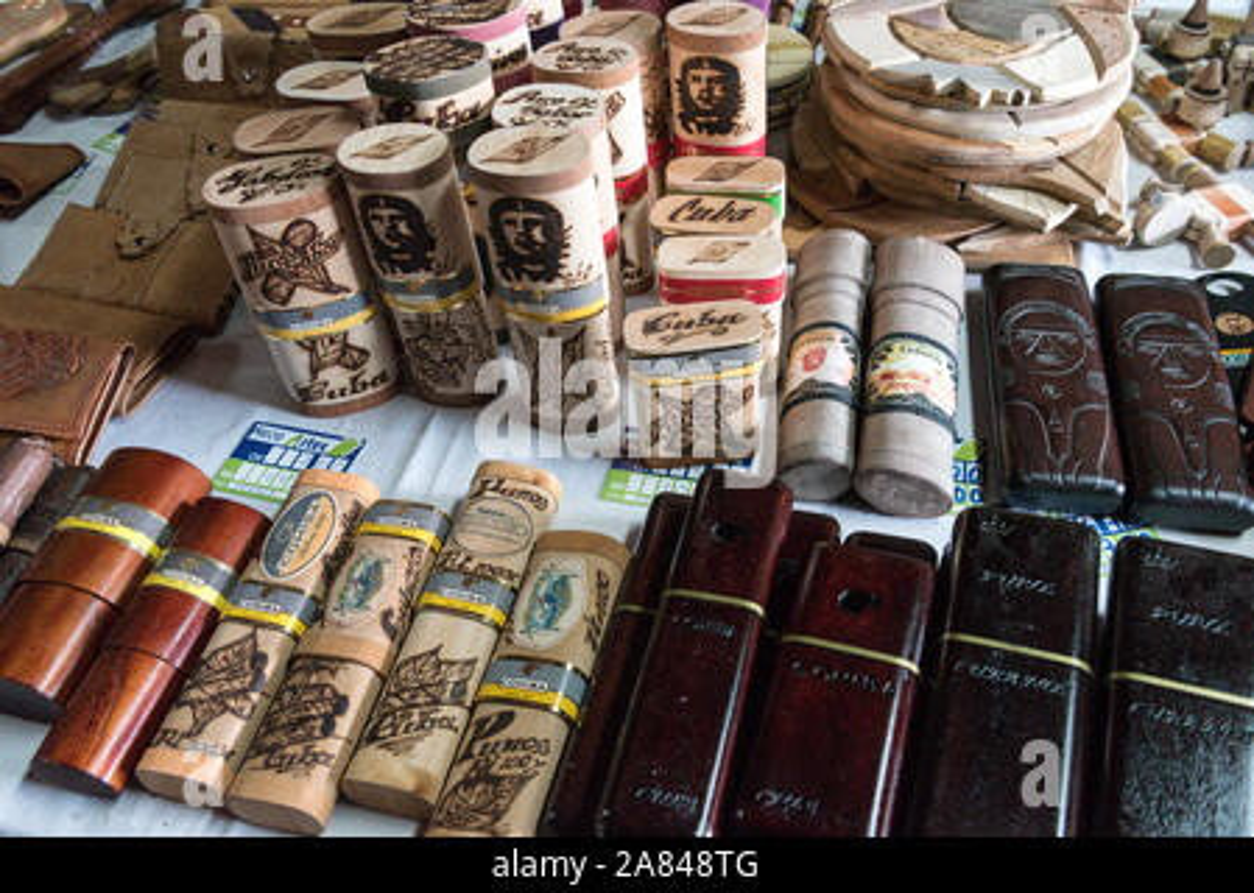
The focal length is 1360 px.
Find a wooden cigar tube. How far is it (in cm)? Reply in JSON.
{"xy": [696, 665], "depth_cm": 55.8}
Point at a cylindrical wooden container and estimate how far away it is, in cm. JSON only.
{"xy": [451, 640], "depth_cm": 60.4}
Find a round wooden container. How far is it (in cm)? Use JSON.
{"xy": [149, 651], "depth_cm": 60.3}
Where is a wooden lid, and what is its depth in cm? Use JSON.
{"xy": [691, 327], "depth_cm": 65.9}
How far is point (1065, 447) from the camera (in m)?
0.664
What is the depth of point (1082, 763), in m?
0.527
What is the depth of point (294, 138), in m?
0.719
